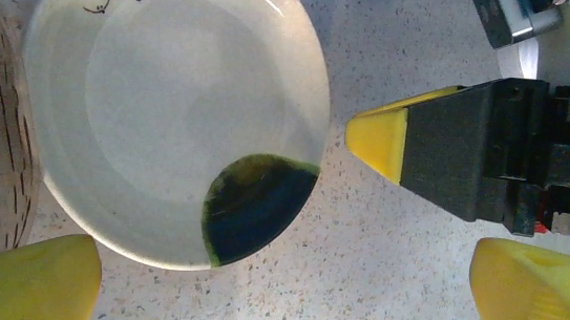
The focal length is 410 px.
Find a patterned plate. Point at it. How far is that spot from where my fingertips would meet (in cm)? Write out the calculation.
Where the fingertips would meet: at (283, 259), depth ≈ 9.3 cm
Patterned plate: at (176, 73), depth ≈ 18.8 cm
Forward = object depth - fingertip depth = 18.8 - 9.3 = 9.5 cm
Right of the fingertips ≈ -4.8 cm
Down from the fingertips ≈ -5.1 cm
Total distance = sqrt(forward^2 + right^2 + down^2) = sqrt(9.5^2 + (-4.8)^2 + (-5.1)^2) = 11.8 cm
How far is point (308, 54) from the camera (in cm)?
22.7
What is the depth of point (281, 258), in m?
0.221
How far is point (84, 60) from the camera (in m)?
0.162
